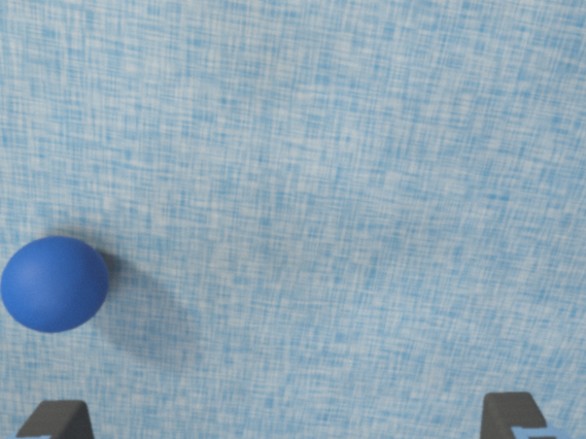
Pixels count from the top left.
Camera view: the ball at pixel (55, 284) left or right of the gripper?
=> left
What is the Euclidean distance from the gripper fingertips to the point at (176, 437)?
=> 20.9 cm
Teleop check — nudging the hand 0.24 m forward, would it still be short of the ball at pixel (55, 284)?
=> no
